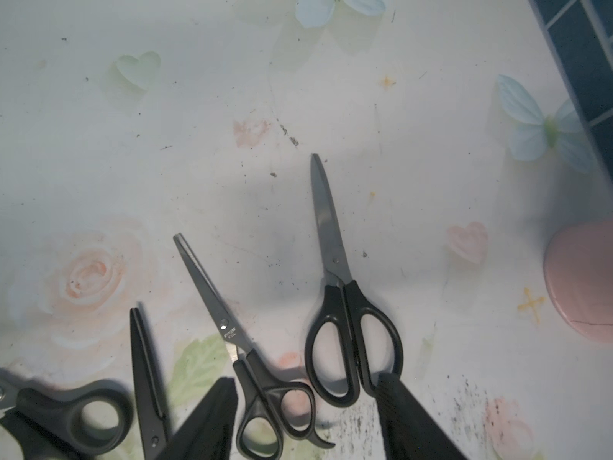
<question>Estimate how far from the lens pixel column 203, row 139 is. Give it in m. No need to be exact. Digits only.</question>
<answer>0.21</answer>
<question>Camera-to-pixel column 469, row 133 range in m? No need to be exact. Digits only.</question>
<answer>0.24</answer>
<question>Depth reading at pixel column 581, row 63 in m? No need to be exact. Digits only.</question>
<answer>0.31</answer>
<question>Pixel column 344, row 170 is further than pixel column 200, row 356 by how much in m? No need to be exact. Digits only.</question>
<answer>0.05</answer>
<question>Please report the distance between the lens and pixel column 547, row 206. Give it in m. No need to be exact. Digits only.</question>
<answer>0.24</answer>
<question>What's the camera depth reading for pixel column 357, row 341 in m? No need to be exact. Digits only.</question>
<answer>0.18</answer>
<question>distance pixel column 200, row 356 and pixel column 344, row 170
Give it in m. No need to be exact. Digits only.</question>
<answer>0.17</answer>
